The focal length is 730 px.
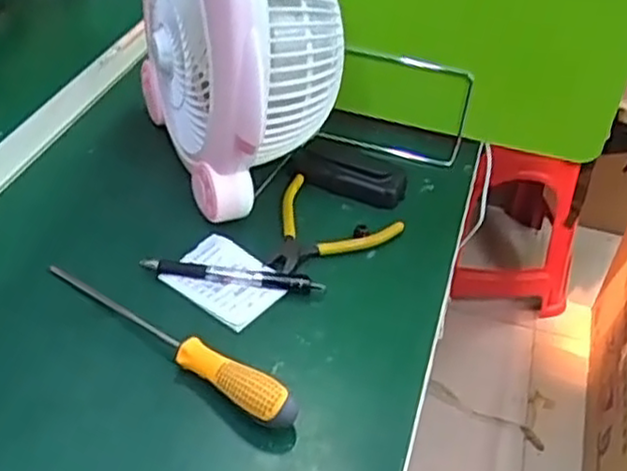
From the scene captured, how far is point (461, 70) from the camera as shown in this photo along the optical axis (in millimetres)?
674

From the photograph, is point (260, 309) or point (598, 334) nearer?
point (260, 309)

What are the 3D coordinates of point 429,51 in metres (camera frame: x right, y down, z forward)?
(0.104, -0.164, 0.649)

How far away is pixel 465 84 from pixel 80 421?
0.46m

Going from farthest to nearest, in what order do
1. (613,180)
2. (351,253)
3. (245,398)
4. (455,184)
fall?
(613,180) → (455,184) → (351,253) → (245,398)

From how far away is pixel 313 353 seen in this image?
1.724 feet

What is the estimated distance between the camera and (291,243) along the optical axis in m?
0.60

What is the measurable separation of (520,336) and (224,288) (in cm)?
97.8

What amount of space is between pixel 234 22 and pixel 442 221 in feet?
0.85

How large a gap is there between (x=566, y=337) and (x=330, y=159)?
904 mm

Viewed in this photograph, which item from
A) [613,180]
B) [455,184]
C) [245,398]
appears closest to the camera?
[245,398]

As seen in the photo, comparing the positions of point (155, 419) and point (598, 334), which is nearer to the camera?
point (155, 419)

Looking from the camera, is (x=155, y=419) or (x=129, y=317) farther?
(x=129, y=317)

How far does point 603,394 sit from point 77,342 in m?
0.93

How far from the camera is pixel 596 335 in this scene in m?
1.33

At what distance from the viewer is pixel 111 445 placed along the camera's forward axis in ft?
1.55

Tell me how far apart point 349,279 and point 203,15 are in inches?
9.03

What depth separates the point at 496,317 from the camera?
1.44 m

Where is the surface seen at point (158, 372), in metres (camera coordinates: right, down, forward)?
(-0.108, 0.096, 0.512)

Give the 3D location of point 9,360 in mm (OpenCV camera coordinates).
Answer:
(-218, 90, 525)

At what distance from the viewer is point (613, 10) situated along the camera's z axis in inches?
22.61

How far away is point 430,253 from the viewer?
62.1 cm

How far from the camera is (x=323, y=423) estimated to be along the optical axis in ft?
1.60
